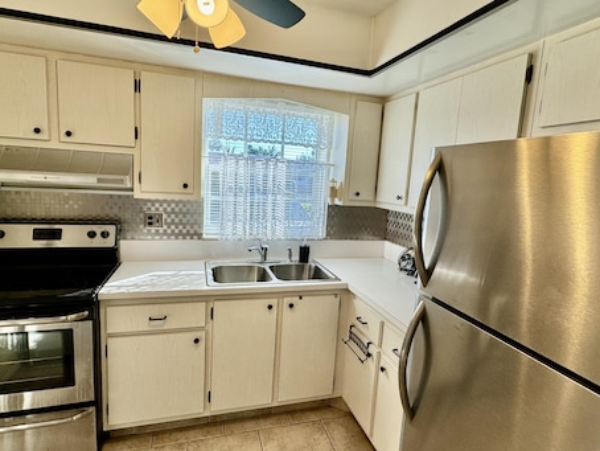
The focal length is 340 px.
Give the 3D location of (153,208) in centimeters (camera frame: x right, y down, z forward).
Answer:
(-102, -12, 240)

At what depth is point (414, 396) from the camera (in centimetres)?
123

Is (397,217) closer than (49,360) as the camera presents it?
No

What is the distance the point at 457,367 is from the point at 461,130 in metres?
1.21

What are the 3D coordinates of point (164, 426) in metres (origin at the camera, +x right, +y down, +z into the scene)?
(-0.84, 1.25, 2.15)

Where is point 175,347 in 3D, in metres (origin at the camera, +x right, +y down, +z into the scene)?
(-0.72, 0.70, 1.98)

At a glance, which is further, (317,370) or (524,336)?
(317,370)

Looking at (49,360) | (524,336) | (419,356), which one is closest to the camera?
(524,336)

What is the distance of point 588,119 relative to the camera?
1155 millimetres

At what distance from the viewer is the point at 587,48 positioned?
1.17 meters

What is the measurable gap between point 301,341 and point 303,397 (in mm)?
390

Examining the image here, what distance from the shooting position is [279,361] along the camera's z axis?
2.18m

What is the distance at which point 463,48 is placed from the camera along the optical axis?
5.14 ft

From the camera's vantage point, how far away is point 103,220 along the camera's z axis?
7.59 ft

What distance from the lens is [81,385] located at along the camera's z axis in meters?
1.81

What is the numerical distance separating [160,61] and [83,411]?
6.54 ft

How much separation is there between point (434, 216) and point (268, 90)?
162 centimetres

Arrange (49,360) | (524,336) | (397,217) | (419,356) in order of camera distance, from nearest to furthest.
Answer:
(524,336)
(419,356)
(49,360)
(397,217)

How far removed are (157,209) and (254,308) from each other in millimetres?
1008

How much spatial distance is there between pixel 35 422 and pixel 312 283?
1607mm

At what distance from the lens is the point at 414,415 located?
48.4 inches

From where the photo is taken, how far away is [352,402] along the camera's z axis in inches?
85.2

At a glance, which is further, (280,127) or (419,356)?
(280,127)
